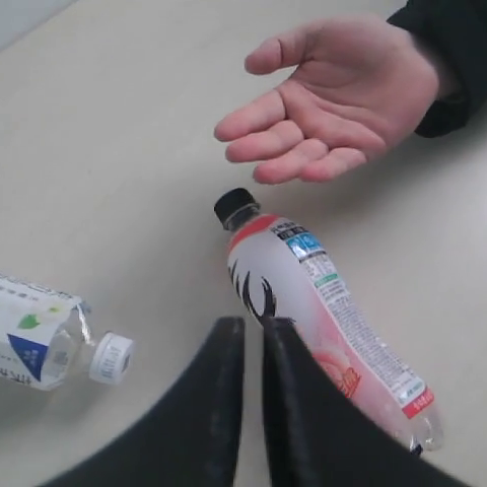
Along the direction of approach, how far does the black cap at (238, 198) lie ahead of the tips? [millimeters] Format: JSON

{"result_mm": 240}

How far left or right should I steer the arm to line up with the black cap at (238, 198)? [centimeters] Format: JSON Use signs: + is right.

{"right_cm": -1.2}

